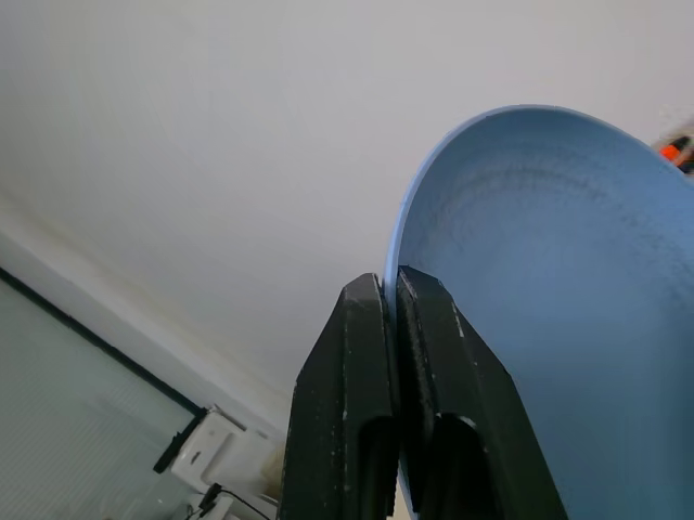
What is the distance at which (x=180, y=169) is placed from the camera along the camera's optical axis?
2.915 ft

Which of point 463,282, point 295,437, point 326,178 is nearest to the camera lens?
point 295,437

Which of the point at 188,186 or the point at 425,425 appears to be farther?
the point at 188,186

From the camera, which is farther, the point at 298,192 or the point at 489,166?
the point at 298,192

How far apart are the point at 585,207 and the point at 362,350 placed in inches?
5.59

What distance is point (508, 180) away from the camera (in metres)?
0.150

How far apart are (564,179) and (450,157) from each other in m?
0.066

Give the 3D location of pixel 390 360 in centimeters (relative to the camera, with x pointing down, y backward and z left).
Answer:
(1.6, -7.0, -0.8)

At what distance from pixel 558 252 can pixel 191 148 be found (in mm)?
818

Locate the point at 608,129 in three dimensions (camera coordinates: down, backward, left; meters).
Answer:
(-0.049, -0.158, -0.100)

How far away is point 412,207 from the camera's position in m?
0.113

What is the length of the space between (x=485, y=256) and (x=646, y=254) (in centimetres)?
8.2

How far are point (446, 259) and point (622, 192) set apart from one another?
93mm

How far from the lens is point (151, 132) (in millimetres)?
861

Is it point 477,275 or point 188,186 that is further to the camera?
point 188,186

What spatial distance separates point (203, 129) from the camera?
2.707ft

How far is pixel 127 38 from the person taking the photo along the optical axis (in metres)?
0.787

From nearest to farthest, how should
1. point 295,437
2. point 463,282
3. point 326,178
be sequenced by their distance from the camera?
point 295,437 → point 463,282 → point 326,178

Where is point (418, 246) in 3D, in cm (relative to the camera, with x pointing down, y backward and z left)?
(-0.4, -12.3, -2.2)

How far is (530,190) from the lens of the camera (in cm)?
15.7

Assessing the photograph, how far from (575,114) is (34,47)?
1.043m

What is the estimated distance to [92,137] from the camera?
0.916m

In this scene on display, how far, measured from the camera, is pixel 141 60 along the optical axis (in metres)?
0.797
